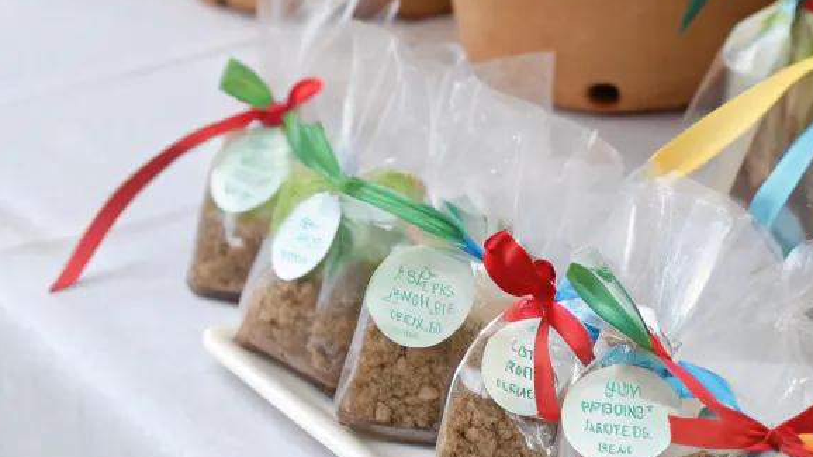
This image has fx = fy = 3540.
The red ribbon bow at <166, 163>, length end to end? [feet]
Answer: Around 0.4 ft
